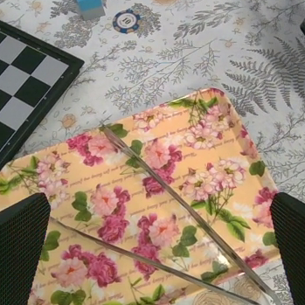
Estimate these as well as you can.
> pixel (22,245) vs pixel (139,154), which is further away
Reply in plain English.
Pixel (139,154) sits farther back.
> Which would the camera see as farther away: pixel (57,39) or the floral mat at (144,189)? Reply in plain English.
Pixel (57,39) is more distant.
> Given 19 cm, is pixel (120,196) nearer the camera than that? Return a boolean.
False
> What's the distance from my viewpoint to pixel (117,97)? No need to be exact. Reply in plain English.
It's roughly 49 cm from the lens.
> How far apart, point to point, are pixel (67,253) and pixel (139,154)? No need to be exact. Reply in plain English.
Straight line: 14 cm.
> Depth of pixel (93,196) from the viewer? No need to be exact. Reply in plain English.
It's about 43 cm away.
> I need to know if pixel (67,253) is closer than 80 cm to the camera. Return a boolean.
True
